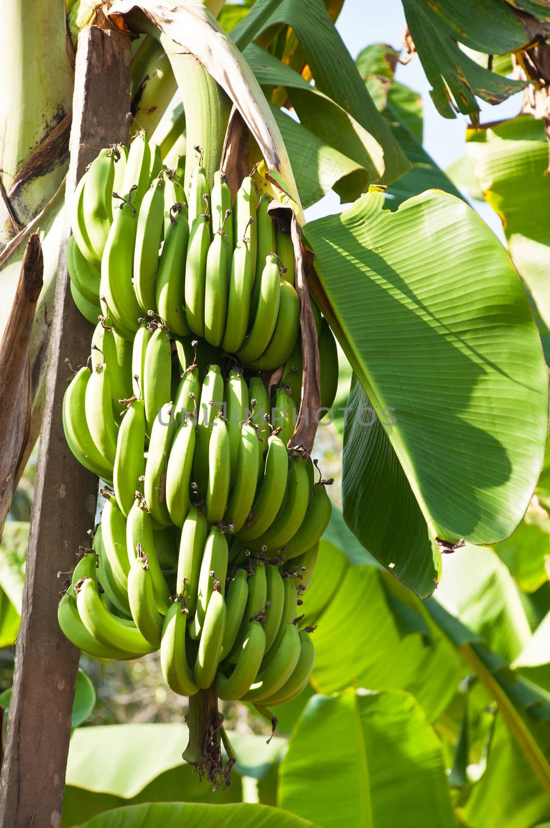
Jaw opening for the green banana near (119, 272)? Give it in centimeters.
Approx. 3cm
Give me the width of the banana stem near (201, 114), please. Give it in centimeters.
Approx. 5cm
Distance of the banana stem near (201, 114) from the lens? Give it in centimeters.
Approx. 136cm
